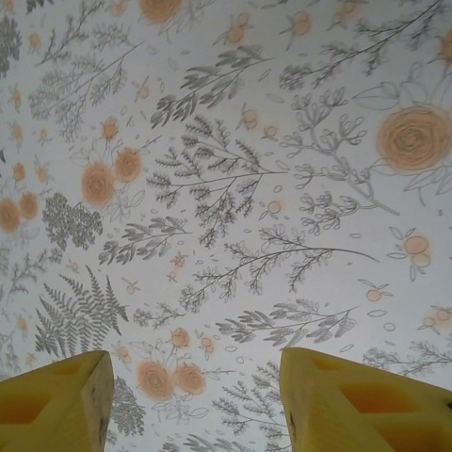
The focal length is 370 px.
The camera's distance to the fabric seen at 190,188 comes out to 30.2 cm.
